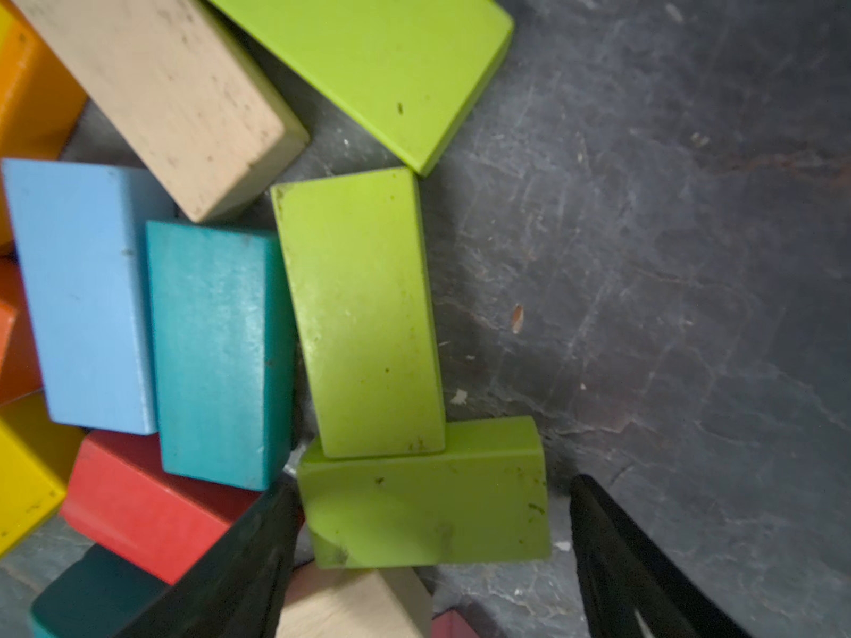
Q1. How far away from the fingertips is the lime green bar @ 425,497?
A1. about 14 millimetres

